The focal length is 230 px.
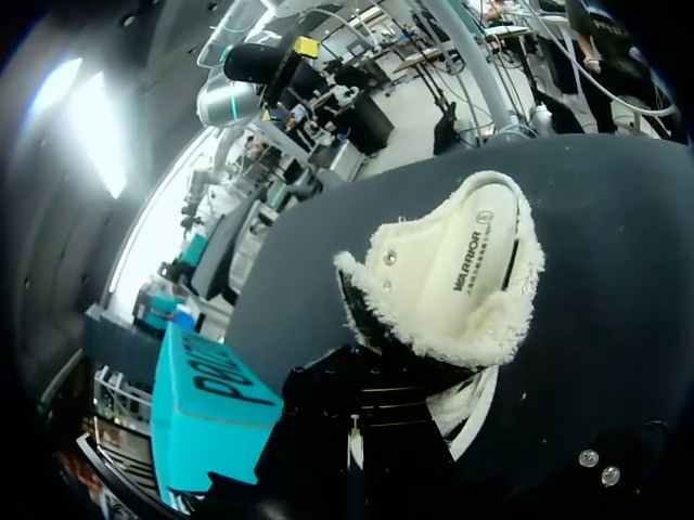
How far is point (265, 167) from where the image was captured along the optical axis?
12.141 ft

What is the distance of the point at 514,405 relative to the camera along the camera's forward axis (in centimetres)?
11.2

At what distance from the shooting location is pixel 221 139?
3.407 feet

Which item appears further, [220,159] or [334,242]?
[220,159]

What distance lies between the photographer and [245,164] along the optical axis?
11.892ft

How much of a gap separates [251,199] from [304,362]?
119.9 cm

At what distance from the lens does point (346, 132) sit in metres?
1.971

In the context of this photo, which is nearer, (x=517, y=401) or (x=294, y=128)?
(x=517, y=401)

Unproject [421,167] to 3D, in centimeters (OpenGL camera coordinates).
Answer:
(10.1, 14.7, -30.8)

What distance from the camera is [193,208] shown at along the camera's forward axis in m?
1.134

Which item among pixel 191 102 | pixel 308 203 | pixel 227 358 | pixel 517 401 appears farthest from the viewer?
pixel 191 102

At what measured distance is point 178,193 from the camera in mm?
4152

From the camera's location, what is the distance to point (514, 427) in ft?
0.335

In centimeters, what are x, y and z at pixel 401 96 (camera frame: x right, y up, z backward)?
(67.0, 235.0, -250.1)

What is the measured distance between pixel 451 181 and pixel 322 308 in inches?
9.31

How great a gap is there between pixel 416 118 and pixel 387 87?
2132 millimetres

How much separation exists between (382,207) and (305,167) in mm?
2232

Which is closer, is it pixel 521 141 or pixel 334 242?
pixel 521 141

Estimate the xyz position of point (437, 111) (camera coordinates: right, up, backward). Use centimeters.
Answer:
(82.1, 151.5, -175.6)

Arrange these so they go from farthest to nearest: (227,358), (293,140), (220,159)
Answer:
(293,140) → (220,159) → (227,358)

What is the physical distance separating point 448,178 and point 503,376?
236 millimetres

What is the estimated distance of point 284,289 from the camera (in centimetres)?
39.8

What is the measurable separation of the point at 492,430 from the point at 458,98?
245.8 centimetres
